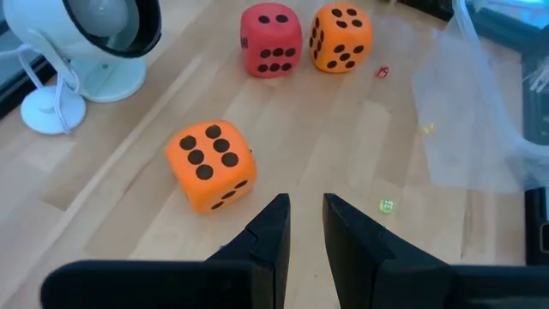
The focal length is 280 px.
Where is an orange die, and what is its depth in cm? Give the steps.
Location: (208, 154)
Opposite edges: (179, 180), (247, 146)
Span in pixels = √((247 − 179)² + (180 − 146)²) = 76 px
True span ≈ 8.3 cm
Depth = focal length × true span ÷ span in pixels = 280 × 8.3 ÷ 76 = 30.6 cm
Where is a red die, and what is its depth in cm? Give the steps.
Location: (271, 39)
Opposite edges: (241, 39), (301, 39)
Span in pixels = 301 − 241 = 60 px
True span ≈ 9.4 cm
Depth = focal length × true span ÷ span in pixels = 280 × 9.4 ÷ 60 = 43.9 cm
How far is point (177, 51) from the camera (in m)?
0.452
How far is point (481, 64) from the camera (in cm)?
34.8
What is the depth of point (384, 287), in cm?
5.6
